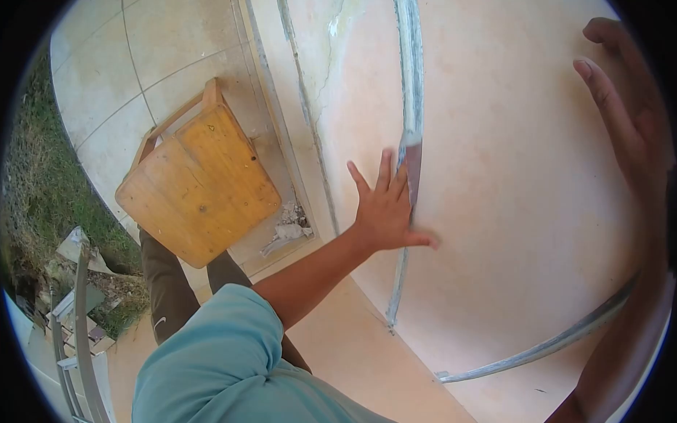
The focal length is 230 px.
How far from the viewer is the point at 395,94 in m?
0.257

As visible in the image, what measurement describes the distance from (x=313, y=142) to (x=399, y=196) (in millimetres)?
374

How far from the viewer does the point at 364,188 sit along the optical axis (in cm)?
36.9

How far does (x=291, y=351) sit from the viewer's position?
50.7cm

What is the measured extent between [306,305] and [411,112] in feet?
1.055

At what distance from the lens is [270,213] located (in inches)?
19.50

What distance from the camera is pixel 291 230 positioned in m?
1.152

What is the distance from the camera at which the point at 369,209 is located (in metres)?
0.358

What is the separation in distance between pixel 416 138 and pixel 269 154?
763mm

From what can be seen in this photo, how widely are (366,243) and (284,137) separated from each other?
634mm

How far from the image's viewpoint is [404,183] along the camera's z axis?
0.325 meters

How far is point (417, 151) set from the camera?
0.274 m

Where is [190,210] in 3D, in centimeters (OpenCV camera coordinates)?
(-29.8, -0.5, 38.0)

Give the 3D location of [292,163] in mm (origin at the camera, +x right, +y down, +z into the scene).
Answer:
(-195, -204, 918)

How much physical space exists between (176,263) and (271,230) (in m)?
0.580

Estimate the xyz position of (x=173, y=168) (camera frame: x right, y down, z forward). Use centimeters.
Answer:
(-29.5, -8.0, 31.6)

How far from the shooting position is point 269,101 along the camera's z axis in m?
0.738
